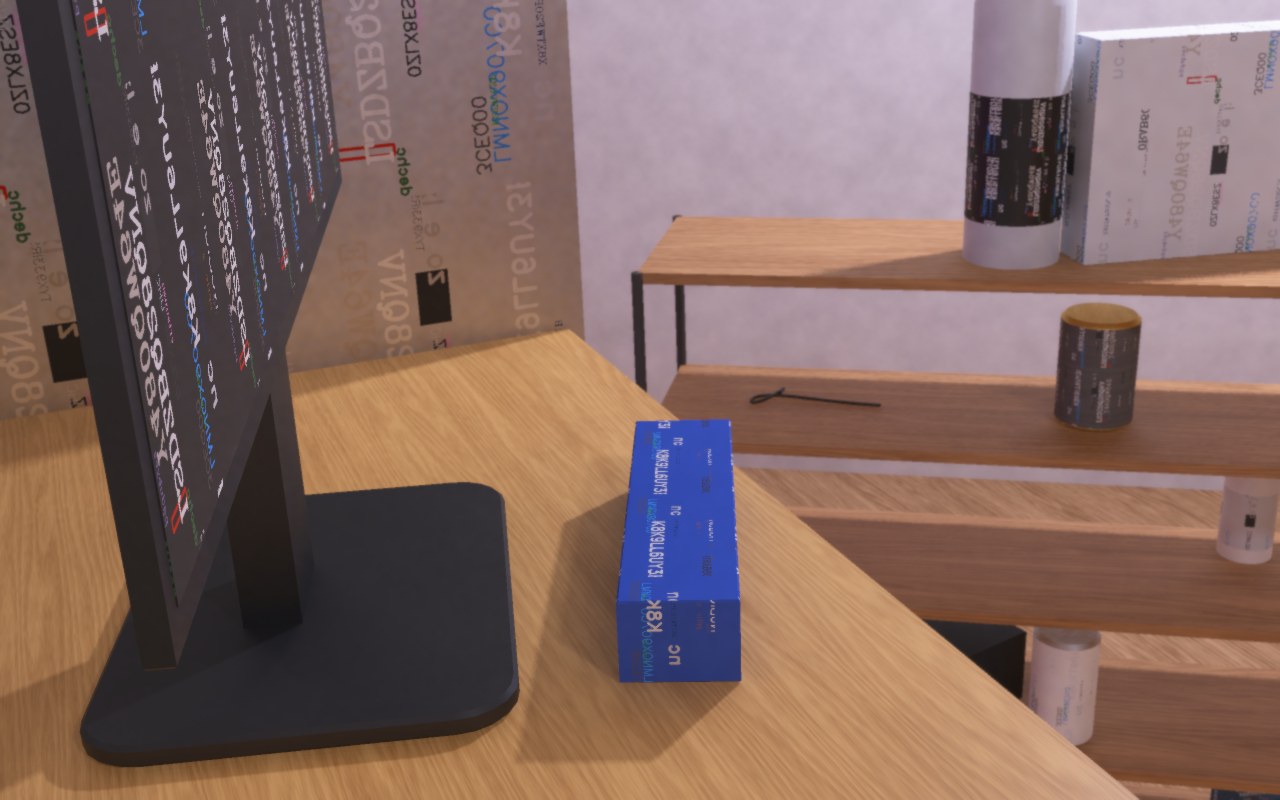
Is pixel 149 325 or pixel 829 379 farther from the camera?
pixel 829 379

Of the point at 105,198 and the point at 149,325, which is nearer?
the point at 105,198

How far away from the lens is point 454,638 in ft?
1.956

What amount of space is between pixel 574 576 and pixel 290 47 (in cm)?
27.5

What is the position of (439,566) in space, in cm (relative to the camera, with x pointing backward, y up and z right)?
(-65.7, -7.7, -9.3)

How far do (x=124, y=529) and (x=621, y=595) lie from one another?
0.271 m

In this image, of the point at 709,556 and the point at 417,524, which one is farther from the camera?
the point at 417,524

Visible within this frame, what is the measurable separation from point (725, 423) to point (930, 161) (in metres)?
2.078

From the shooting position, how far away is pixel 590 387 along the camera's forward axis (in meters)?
0.897

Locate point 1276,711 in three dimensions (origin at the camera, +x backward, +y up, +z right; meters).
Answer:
(-1.508, -0.330, 0.675)

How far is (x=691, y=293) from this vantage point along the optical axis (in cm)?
288.6

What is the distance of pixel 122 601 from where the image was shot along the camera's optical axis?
65.8cm

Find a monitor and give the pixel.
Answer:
(183,386)

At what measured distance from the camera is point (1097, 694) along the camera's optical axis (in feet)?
5.084

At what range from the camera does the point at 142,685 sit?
0.571 metres

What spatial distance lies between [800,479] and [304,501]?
2342 millimetres

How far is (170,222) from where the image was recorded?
369mm

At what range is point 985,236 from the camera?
4.261 feet
